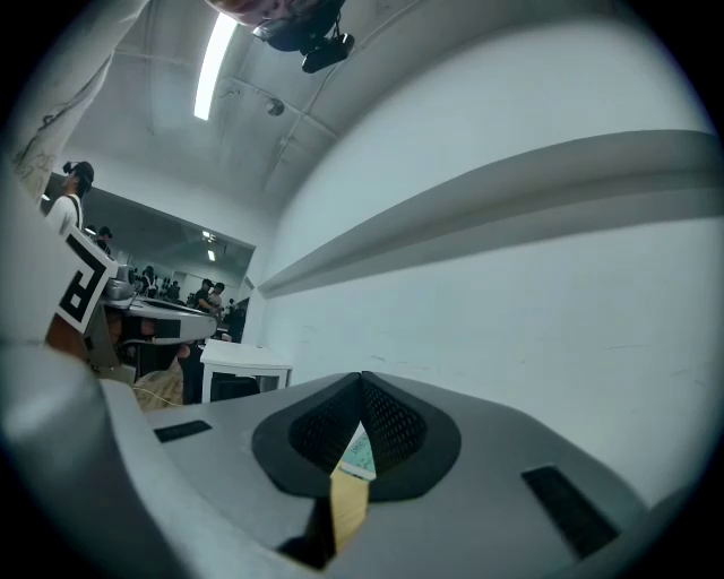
Question: distance from camera to the surface at (287, 340)? Answer in a sentence.
Answer: Its depth is about 51.3 in.

Question: Tell me the distance from the viewpoint to the surface at (448, 374). Tell me briefly.
Answer: About 16.5 in from the camera.

Question: hey which is further back, the surface at (361, 444) or the surface at (386, 284)
Answer in a sentence.
Answer: The surface at (386, 284) is more distant.

Question: The surface at (318, 139) and the surface at (221, 360): which is further from the camera? Answer in a sentence.
Answer: The surface at (318, 139) is deeper.

Question: the surface at (252, 231) further than 60 in from cam
Answer: Yep.

